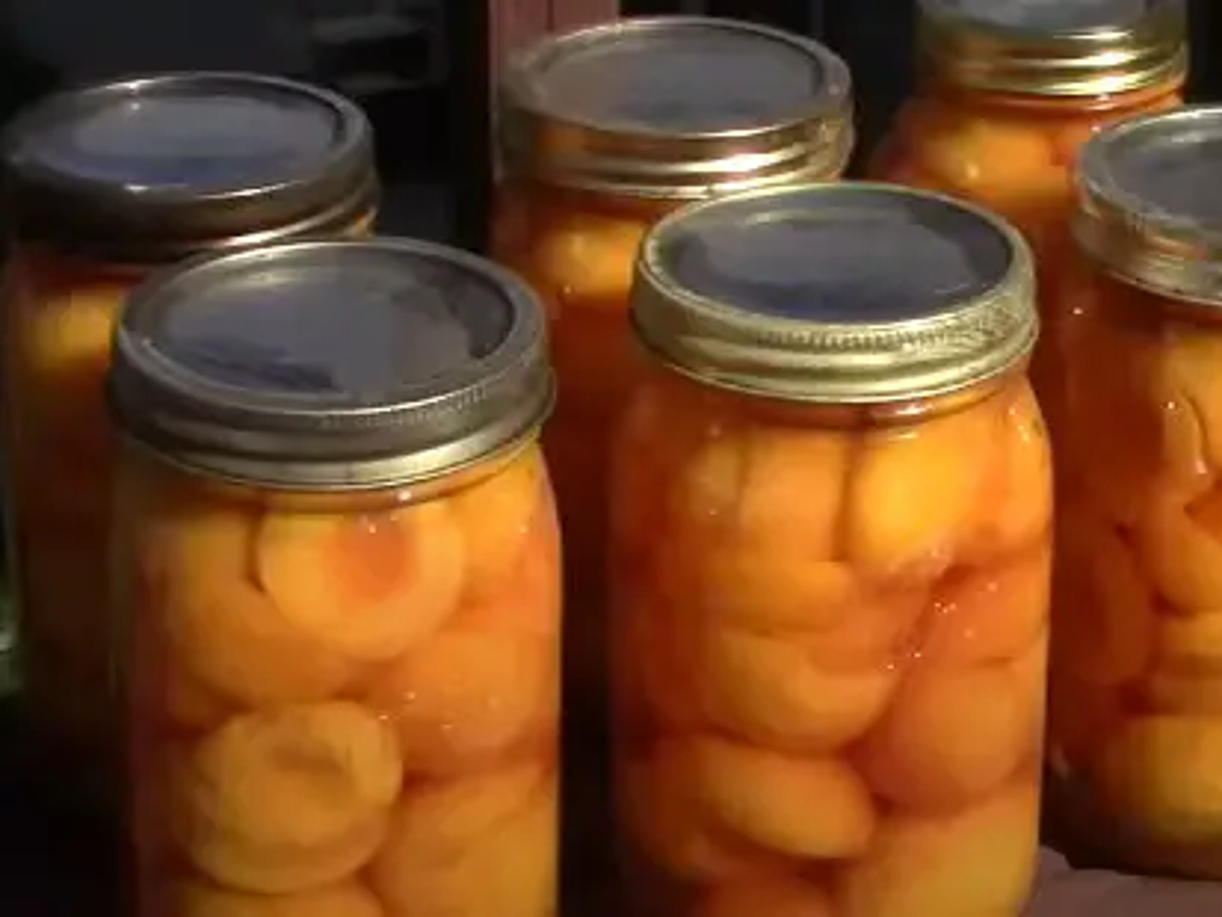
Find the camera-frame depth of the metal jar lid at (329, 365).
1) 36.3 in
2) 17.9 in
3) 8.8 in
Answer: 1
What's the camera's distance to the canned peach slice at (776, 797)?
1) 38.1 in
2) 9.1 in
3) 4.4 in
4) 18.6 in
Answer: 1
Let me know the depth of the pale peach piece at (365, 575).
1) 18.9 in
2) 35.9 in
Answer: 2
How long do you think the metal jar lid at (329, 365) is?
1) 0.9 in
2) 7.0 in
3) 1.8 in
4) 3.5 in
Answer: 4
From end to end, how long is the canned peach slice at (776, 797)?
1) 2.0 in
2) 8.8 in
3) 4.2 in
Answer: 1
